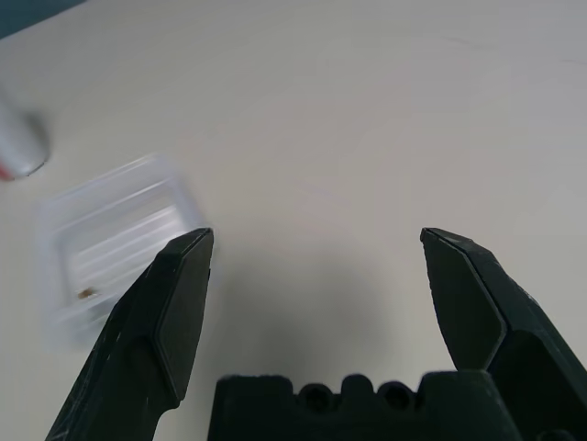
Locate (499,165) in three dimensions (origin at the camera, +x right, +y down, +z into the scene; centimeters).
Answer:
(15.9, -4.0, 26.4)

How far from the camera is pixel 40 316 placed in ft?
0.787

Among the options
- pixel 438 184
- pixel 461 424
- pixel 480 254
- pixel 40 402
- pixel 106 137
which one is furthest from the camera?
pixel 106 137

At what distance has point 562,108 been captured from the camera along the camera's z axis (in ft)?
0.964

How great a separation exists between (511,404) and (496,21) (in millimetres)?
471

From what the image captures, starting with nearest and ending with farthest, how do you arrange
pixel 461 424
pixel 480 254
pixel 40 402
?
pixel 461 424 → pixel 480 254 → pixel 40 402

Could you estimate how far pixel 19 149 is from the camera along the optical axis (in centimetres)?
35.0

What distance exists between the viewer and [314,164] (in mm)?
298

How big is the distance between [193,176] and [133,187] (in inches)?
2.15

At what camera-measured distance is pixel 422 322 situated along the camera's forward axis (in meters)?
0.198

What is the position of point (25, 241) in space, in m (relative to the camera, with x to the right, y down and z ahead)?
(-0.212, 0.017, 0.293)

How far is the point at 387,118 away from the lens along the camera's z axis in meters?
0.323

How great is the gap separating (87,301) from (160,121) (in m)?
0.214

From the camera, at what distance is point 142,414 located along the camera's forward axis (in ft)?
0.257

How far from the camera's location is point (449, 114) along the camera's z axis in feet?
1.028

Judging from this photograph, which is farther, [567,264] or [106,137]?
[106,137]

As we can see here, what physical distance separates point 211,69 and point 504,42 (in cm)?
33.4

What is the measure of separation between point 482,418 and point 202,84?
1.428ft

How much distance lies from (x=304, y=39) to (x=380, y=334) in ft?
1.315

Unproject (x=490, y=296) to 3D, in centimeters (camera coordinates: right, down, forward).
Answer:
(4.8, 1.8, 8.3)

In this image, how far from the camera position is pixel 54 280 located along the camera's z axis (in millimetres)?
259

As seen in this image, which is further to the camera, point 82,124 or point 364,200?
point 82,124

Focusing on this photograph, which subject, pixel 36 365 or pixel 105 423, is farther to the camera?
pixel 36 365
